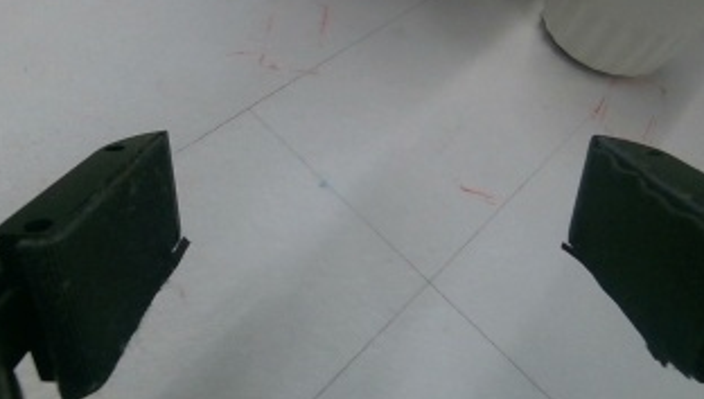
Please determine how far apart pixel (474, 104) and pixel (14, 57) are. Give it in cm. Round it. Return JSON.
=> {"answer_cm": 18}
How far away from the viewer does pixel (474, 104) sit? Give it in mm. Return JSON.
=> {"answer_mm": 206}
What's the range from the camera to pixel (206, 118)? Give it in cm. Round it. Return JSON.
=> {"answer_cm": 18}
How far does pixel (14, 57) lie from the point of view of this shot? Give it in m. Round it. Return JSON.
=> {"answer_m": 0.18}
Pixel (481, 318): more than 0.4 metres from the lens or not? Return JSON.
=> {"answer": false}
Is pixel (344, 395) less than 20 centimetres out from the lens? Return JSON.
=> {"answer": true}
